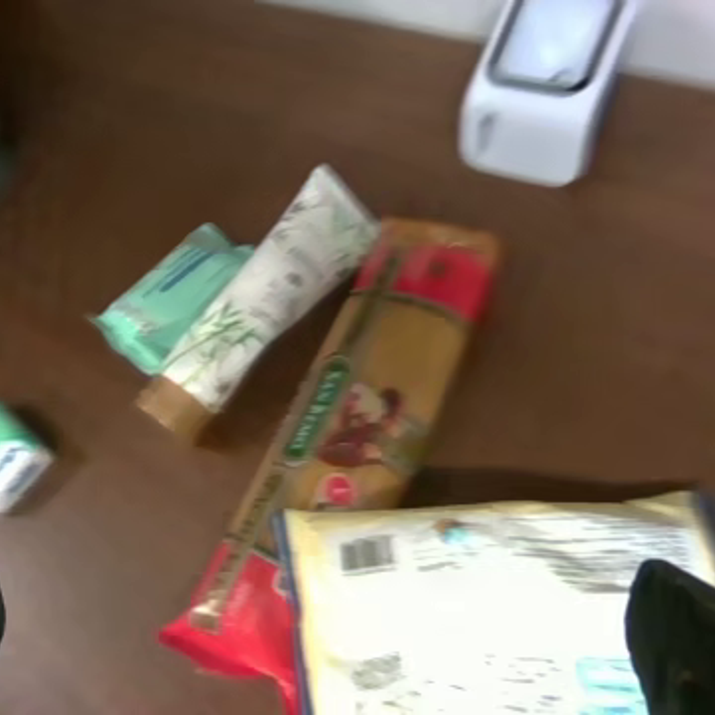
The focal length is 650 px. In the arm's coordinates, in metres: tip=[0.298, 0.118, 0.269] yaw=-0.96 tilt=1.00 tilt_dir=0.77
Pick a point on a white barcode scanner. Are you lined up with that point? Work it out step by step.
White barcode scanner: pixel (541, 86)
Going straight down, the gripper lands at: (440, 706)
Error right in the picture ≈ 0.108 m
Error up in the picture ≈ 0.371 m
Picture right, in the arm's axes = (cos(yaw), sin(yaw)) = (cos(-0.96), sin(-0.96)) = (0.574, -0.819)
Picture up, in the arm's axes = (-sin(yaw), cos(yaw)) = (0.819, 0.574)
Move = error right · picture right + error up · picture up = 0.108 · (0.574, -0.819) + 0.371 · (0.819, 0.574) = (0.366, 0.125) m
Target = tip + move = (0.298, 0.118) + (0.366, 0.125) = (0.664, 0.243) m
Distance to move = √(0.366² + 0.125²) = 0.387 m
Lined up (within 0.02 m)? 0.387 ≥ 0.02, so no
